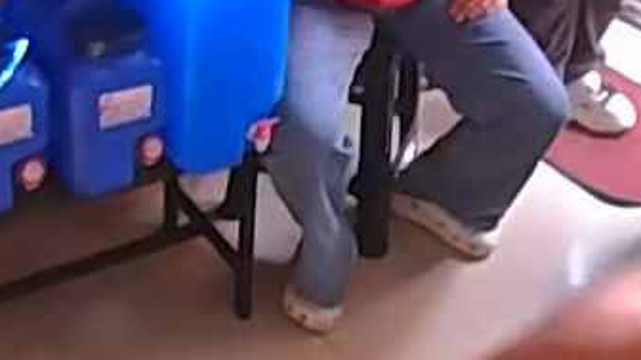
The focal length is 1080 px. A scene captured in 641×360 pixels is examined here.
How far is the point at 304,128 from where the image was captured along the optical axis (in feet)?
5.470

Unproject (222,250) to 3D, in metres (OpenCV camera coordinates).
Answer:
(-0.176, 0.125, 1.934)

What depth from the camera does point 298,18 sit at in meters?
1.659

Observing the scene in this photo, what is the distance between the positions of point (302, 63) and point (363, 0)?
193 mm

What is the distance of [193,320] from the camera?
194.2 centimetres

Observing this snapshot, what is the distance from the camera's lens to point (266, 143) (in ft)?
5.343

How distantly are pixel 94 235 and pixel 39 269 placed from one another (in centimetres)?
11.4

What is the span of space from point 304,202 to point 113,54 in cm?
42.6

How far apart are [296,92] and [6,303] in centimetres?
65.2

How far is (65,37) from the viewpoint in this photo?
1472 mm

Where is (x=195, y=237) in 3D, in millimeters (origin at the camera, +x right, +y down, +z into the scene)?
(-226, 103, 1949)

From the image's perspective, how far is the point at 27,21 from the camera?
1.469 metres

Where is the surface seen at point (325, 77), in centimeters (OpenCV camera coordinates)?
(0.7, -16.2, 170.0)

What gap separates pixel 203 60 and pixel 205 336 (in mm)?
634

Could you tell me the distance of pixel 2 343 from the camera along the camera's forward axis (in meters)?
1.871

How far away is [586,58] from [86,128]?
4.488 ft

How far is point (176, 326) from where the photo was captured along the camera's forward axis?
1.943m

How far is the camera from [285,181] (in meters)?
1.712
